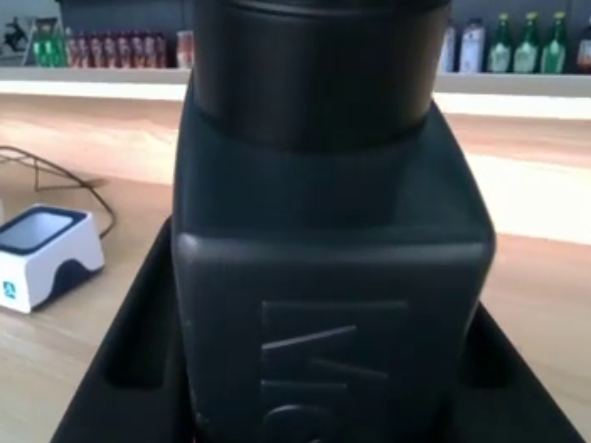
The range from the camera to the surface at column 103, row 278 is 570 mm.
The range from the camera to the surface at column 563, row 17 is 1676 mm.
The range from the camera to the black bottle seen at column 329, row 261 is 59 mm.
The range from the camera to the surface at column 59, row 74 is 815 mm.
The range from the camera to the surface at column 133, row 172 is 867 mm.
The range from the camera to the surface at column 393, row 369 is 70 mm.
